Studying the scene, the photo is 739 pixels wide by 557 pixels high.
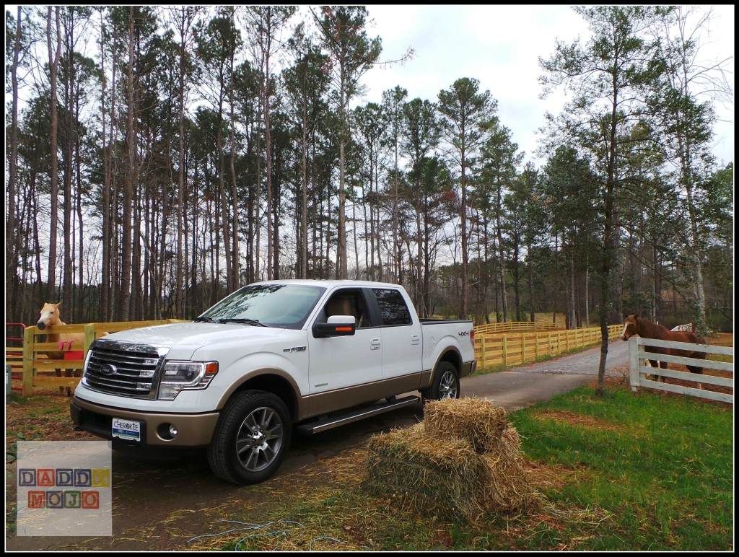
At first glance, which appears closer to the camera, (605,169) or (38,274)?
(605,169)

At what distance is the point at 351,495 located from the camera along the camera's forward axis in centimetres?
391

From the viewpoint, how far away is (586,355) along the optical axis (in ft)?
62.1

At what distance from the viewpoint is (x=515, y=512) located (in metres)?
3.63

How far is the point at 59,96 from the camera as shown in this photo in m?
21.1

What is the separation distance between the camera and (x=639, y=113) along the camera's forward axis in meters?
8.34

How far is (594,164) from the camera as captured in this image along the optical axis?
28.7 feet

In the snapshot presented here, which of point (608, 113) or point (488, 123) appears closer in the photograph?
point (608, 113)

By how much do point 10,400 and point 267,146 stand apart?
1586 cm

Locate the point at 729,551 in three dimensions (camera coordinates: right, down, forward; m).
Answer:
(2.65, 2.01, 3.20)

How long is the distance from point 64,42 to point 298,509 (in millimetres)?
23246

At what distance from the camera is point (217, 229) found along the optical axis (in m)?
31.3

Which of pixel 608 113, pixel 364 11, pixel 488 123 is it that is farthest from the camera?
pixel 488 123

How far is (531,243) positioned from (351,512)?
23.9 ft

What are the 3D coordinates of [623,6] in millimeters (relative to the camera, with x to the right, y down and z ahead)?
(4691, -5025, 8039)

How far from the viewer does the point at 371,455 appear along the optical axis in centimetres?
401

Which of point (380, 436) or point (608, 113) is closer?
point (380, 436)

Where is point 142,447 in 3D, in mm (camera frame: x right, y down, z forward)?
(-1934, 1442, 3705)

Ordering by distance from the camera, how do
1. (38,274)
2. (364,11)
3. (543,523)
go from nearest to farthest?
(543,523) < (364,11) < (38,274)

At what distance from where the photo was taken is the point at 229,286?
99.0ft

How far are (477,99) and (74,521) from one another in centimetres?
2814

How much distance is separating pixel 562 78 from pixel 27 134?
27512 mm

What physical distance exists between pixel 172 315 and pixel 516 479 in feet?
116
